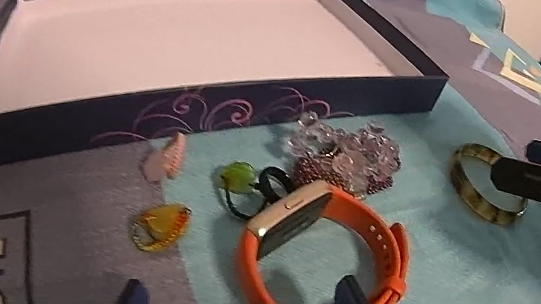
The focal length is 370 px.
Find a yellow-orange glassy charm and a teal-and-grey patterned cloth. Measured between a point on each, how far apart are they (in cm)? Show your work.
Yellow-orange glassy charm: pixel (162, 227), depth ≈ 14.3 cm
Teal-and-grey patterned cloth: pixel (479, 283), depth ≈ 15.2 cm
Offset in the image plane ≈ 15.2 cm
Depth offset = 15.2 - 14.3 = 0.9 cm
Total distance = sqrt(offset in the image plane^2 + depth offset^2) = sqrt(15.2^2 + 0.9^2) = 15.2 cm
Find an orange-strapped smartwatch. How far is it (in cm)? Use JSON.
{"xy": [315, 241], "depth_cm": 15.8}
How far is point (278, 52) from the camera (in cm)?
25.5
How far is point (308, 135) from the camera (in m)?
0.180
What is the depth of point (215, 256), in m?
0.148
